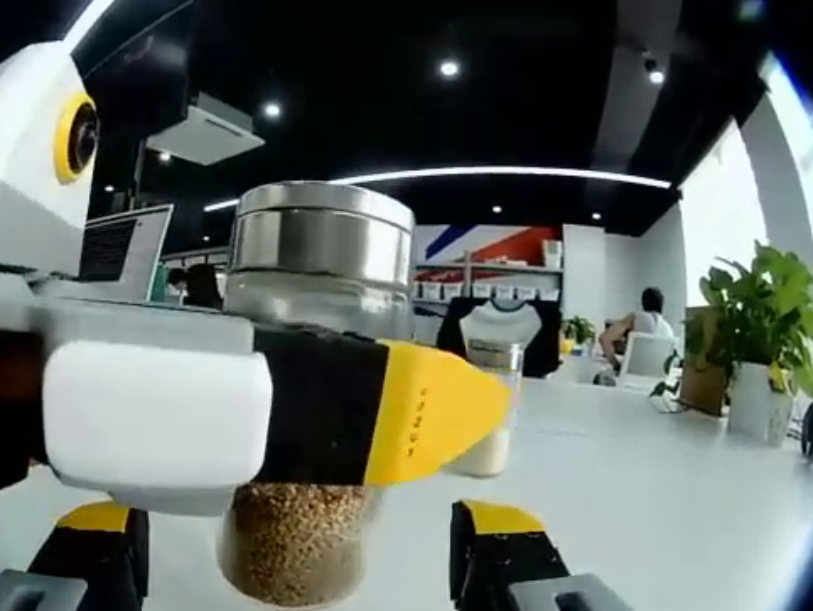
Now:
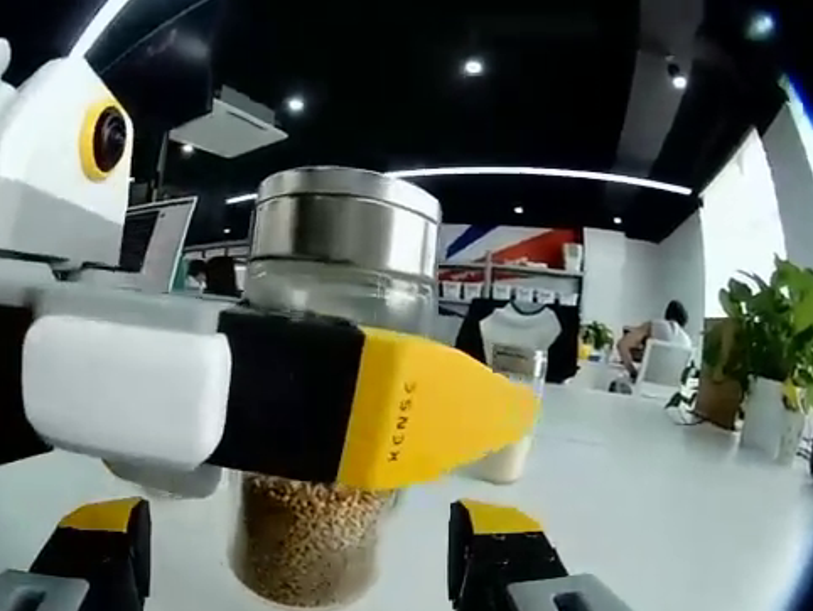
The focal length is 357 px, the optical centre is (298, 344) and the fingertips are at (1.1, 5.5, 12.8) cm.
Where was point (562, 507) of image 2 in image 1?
[549, 501]
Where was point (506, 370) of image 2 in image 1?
[488, 366]
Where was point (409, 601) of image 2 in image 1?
[399, 598]
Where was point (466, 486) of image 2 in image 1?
[450, 482]
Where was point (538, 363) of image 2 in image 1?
[515, 356]
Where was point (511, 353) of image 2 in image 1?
[489, 348]
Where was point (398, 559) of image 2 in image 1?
[386, 556]
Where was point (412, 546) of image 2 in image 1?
[400, 542]
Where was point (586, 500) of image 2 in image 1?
[571, 491]
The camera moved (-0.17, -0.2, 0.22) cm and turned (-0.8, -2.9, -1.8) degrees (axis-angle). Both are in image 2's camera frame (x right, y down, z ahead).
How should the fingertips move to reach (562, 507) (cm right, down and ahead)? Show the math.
Same point in image 1: (549, 501)
Lens distortion: too large to triangulate
Estimated depth ~ 21.1 cm
Right of the camera ~ 21.8 cm
Down from the camera ~ 13.4 cm
Offset = (right, down, depth) - fingertips = (21.8, 13.4, 21.1) - (1.1, 5.5, 12.8) = (20.7, 7.9, 8.3) cm
Between the fingers? no
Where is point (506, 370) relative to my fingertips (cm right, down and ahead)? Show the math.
Same point in image 1: (488, 366)
Lens distortion: too large to triangulate
Estimated depth ~ 26.4 cm
Right of the camera ~ 17.6 cm
Down from the camera ~ 2.2 cm
Offset = (right, down, depth) - fingertips = (17.6, 2.2, 26.4) - (1.1, 5.5, 12.8) = (16.5, -3.3, 13.6) cm
Between the fingers? no
